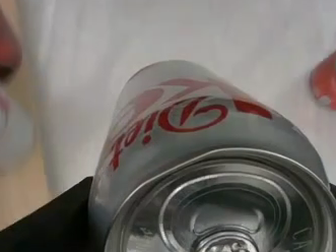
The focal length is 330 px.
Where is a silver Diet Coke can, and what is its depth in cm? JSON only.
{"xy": [216, 181], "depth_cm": 7.6}
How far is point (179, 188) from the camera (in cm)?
7.5
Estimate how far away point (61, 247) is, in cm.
7.4
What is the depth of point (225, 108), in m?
0.084
